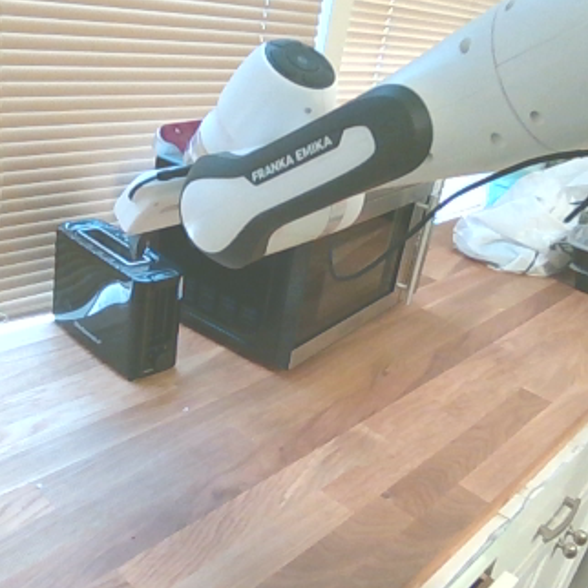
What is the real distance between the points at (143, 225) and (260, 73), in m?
0.22
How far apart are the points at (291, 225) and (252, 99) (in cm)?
12.1
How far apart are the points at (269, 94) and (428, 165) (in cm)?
20.1
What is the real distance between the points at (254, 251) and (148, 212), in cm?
18.1
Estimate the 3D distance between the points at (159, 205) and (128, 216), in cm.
3.8
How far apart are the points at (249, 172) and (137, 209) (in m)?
0.21
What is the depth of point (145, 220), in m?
0.76
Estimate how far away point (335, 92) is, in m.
0.65
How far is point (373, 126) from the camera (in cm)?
48.7
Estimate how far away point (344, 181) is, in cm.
51.4
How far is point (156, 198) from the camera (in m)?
0.73
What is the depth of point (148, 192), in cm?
73.4
